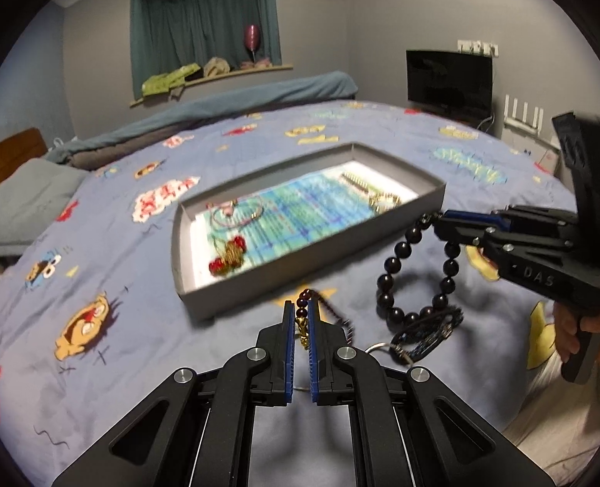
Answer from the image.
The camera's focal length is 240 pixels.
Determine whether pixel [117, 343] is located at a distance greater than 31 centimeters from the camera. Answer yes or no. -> no
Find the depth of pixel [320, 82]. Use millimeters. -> 1116 millimeters
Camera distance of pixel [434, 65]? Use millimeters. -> 1081 millimeters
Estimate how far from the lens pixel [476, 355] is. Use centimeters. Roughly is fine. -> 14 centimeters
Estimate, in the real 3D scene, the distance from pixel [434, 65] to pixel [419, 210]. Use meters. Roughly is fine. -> 1.66 meters
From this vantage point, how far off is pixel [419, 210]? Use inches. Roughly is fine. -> 9 inches
